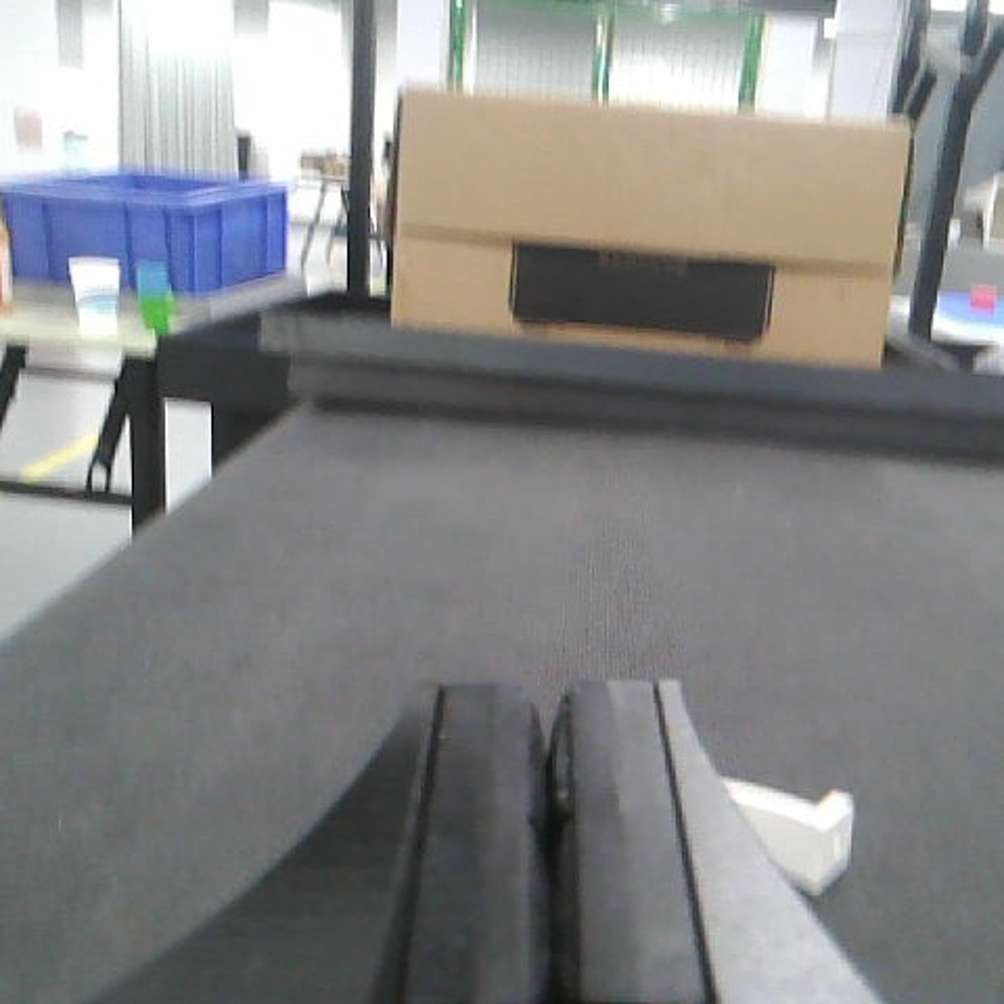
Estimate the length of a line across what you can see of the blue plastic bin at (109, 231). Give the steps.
Actual span ≈ 47.4 cm
Opposite edges: (7, 226), (287, 240)
Span in the image = √((287 − 7)² + (240 − 226)²) = 280 px
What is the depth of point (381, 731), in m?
0.455
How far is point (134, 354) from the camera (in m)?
1.391
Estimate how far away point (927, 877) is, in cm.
38.0
